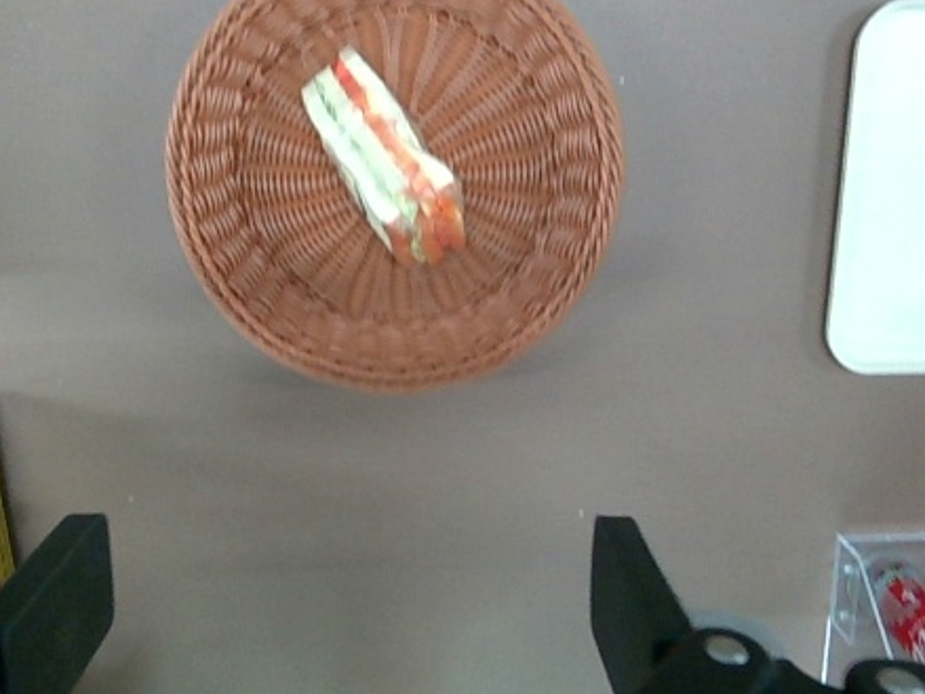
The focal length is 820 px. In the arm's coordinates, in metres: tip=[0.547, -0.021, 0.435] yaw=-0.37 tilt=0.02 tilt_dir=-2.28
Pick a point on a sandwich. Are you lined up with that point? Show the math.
Sandwich: pixel (382, 157)
Going straight down, the gripper lands at: (399, 249)
Gap right in the picture ≈ -0.009 m
Gap up in the picture ≈ 0.056 m
Picture right, in the arm's axes = (cos(yaw), sin(yaw)) = (cos(-0.37), sin(-0.37)) = (0.932, -0.362)
Picture up, in the arm's axes = (-sin(yaw), cos(yaw)) = (0.362, 0.932)
Move = gap right × picture right + gap up × picture up = -0.009 × (0.932, -0.362) + 0.056 × (0.362, 0.932) = (0.012, 0.055) m
Target = tip + move = (0.547, -0.021) + (0.012, 0.055) = (0.559, 0.034) m
Length of the move = √(0.012² + 0.055²) = 0.056 m
Lined up (within 0.02 m)? 0.056 ≥ 0.02, so no
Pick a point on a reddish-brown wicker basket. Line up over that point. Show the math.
Reddish-brown wicker basket: pixel (226, 256)
Going straight down, the gripper lands at: (399, 249)
Gap right in the picture ≈ -0.118 m
Gap up in the picture ≈ -0.014 m
Picture right, in the arm's axes = (cos(yaw), sin(yaw)) = (cos(-0.37), sin(-0.37)) = (0.932, -0.362)
Picture up, in the arm's axes = (-sin(yaw), cos(yaw)) = (0.362, 0.932)
Move = gap right × picture right + gap up × picture up = -0.118 × (0.932, -0.362) + (-0.014) × (0.362, 0.932) = (-0.115, 0.030) m
Target = tip + move = (0.547, -0.021) + (-0.115, 0.030) = (0.432, 0.009) m
Length of the move = √((-0.115)² + 0.030²) = 0.119 m
Lined up to begin with (within 0.02 m)? 0.119 ≥ 0.02, so no
